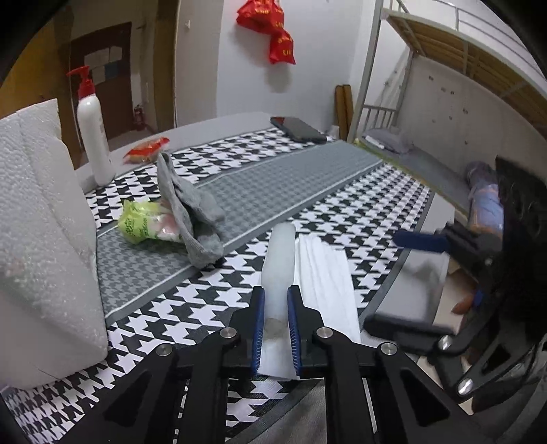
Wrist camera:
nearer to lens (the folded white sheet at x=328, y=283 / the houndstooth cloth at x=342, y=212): folded white sheet
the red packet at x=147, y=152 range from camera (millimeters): 279
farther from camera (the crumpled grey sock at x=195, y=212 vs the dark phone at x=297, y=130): dark phone
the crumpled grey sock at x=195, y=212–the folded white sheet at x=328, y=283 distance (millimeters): 122
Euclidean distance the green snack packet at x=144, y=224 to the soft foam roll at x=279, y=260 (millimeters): 119
